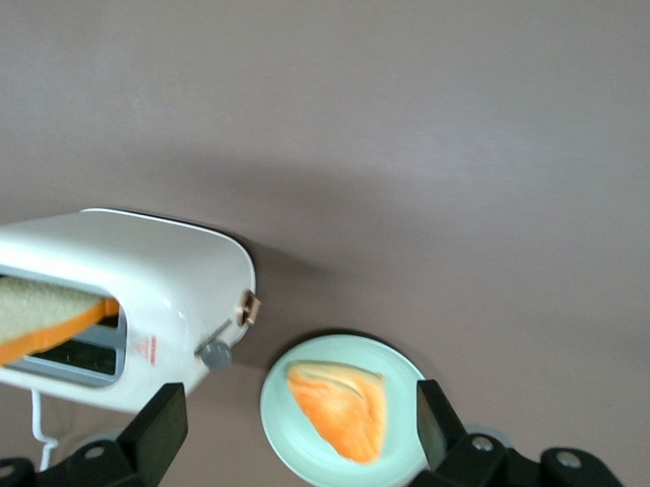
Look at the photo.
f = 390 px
Quick check: how far is the cream-white toaster @ 122,294 from the orange toast slice @ 340,406, in cm? Just the number. 24.7
ok so the pale green plate @ 406,376 and the small grey toaster button @ 214,354, which one is further away from the camera in this shot pale green plate
So how far away from us is the cream-white toaster @ 122,294 in this picture, in cm? Just the number. 29.0
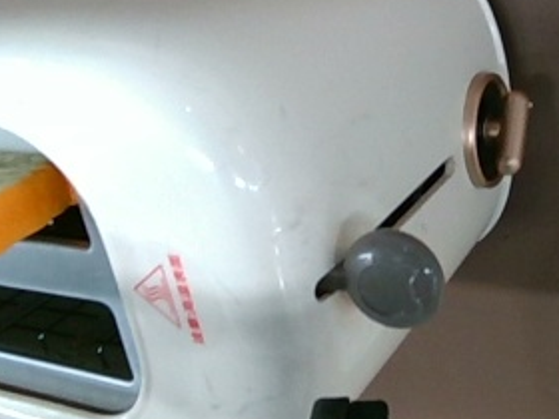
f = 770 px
Quick check: how far is the spot at pixel 372,362 from the grey toaster button @ 394,276, in cm? Just the number. 4.4
ok so the spot at pixel 422,152 and the grey toaster button @ 394,276, which one is further away from the camera in this shot spot at pixel 422,152
So how far away from us is the spot at pixel 280,302 in this picture, in cm? Just the number. 17.6
